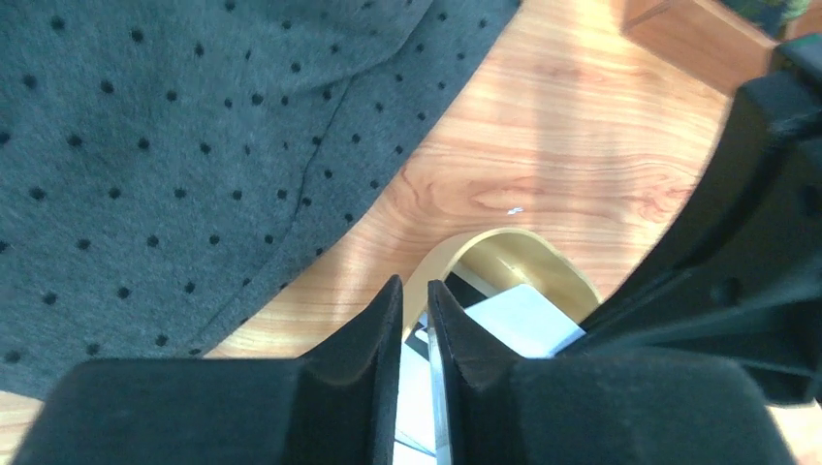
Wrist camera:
Query: How much reach is still needed along the approach axis to get level with the oval tan tray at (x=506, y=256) (mm)? Reply in plain English.
Result: It's 55 mm.
Query: I need to line up with the oval tan tray. How far sideways (mm)? Reply in plain English.
Result: It comes to 47 mm to the right.
